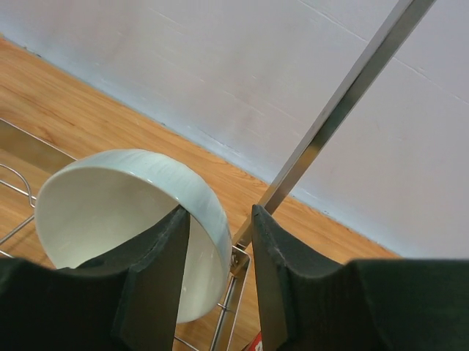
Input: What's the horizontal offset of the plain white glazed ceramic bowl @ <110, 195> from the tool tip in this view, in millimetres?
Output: Estimate: 67 mm left.
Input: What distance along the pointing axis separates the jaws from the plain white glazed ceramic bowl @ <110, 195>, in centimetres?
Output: 1.9 cm.
